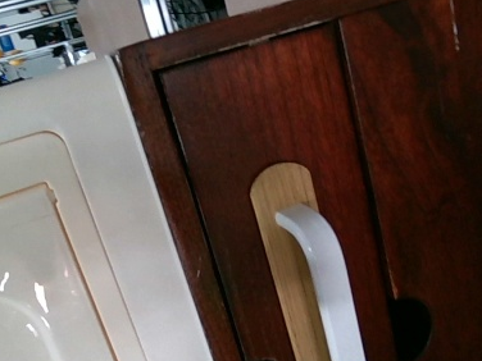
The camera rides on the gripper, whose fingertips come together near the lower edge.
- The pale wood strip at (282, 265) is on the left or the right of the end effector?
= right
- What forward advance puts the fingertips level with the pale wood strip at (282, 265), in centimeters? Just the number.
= 6.7
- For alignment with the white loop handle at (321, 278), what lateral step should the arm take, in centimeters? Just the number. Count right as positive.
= +5.0
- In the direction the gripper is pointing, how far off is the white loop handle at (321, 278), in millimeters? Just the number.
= 40
